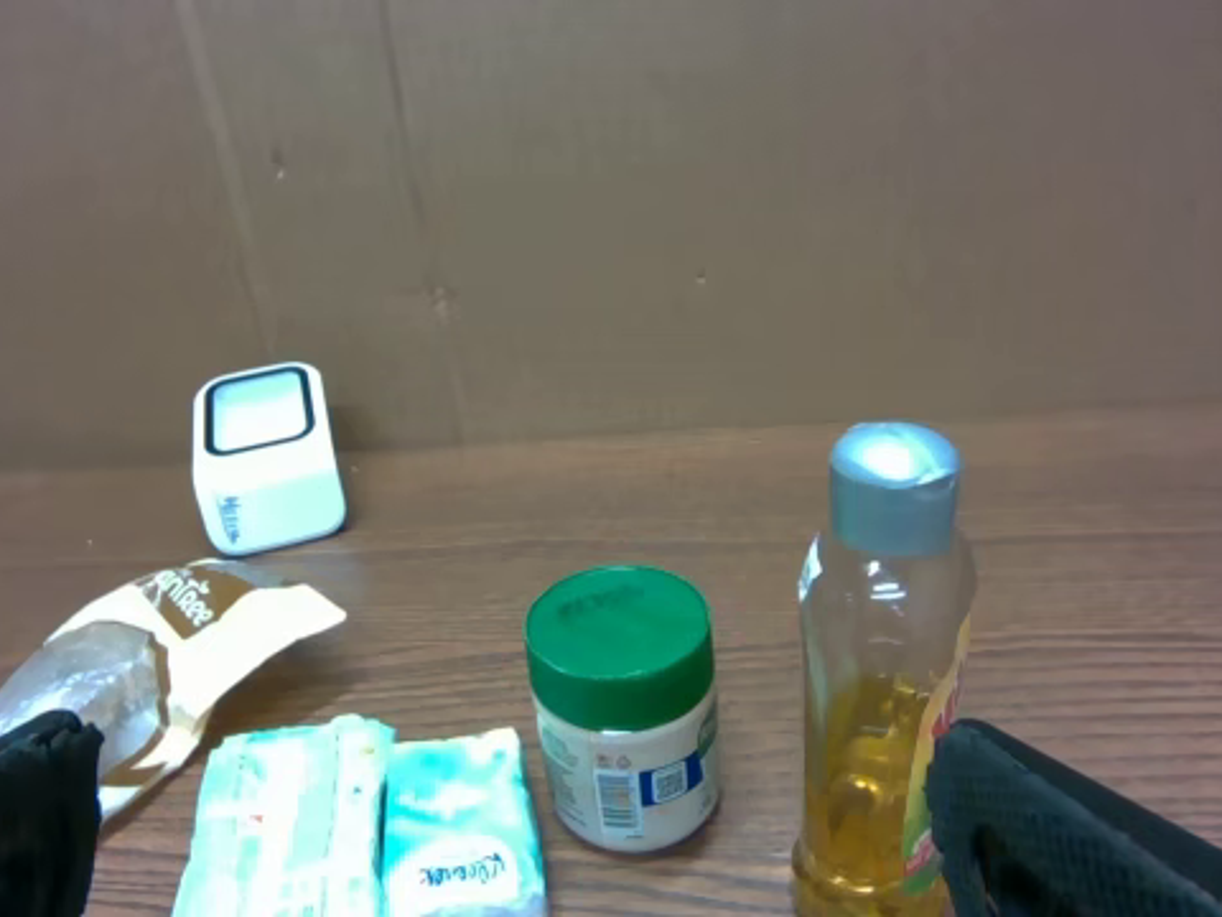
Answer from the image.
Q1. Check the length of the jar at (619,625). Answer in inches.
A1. 3.9 in or so.

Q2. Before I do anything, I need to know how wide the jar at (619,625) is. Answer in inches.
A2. Somewhere near 2.3 in.

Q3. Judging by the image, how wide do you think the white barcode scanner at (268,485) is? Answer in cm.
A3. It's about 8.7 cm across.

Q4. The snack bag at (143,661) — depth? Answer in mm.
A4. Looks like 367 mm.

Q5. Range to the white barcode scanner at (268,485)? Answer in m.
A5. It's about 0.520 m away.

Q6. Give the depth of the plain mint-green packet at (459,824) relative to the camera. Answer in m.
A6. It's about 0.280 m away.

